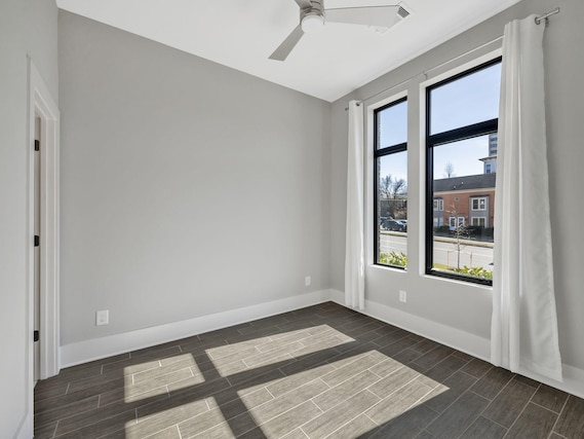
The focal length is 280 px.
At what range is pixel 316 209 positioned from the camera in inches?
160

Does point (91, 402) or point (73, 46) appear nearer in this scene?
point (91, 402)

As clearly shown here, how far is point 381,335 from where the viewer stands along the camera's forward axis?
2969mm

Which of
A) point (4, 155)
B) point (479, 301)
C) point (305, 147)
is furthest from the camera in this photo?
point (305, 147)

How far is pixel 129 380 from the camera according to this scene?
224 cm

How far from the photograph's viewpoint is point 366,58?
3063 millimetres

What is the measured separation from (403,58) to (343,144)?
1279 mm

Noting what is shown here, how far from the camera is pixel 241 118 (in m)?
3.39

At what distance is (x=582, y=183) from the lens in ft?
6.20

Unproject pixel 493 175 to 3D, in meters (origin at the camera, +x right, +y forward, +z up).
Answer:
(1.86, 2.49, 0.41)

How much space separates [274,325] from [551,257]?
2.67 meters

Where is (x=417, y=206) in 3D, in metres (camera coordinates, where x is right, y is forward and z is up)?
(1.37, 2.98, 0.15)

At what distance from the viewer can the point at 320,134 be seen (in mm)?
4117

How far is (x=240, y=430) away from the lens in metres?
1.71

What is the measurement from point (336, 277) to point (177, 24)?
11.4ft

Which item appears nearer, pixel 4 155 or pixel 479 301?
pixel 4 155

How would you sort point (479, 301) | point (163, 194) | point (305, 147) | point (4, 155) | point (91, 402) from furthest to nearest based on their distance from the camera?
point (305, 147) → point (163, 194) → point (479, 301) → point (91, 402) → point (4, 155)

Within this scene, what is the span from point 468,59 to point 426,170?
1.08m

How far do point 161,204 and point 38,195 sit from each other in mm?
904

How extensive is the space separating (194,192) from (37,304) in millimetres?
1553

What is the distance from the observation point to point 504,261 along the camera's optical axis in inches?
86.0

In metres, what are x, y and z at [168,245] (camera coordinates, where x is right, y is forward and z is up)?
(-1.26, 2.93, -0.26)

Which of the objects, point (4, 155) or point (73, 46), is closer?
point (4, 155)
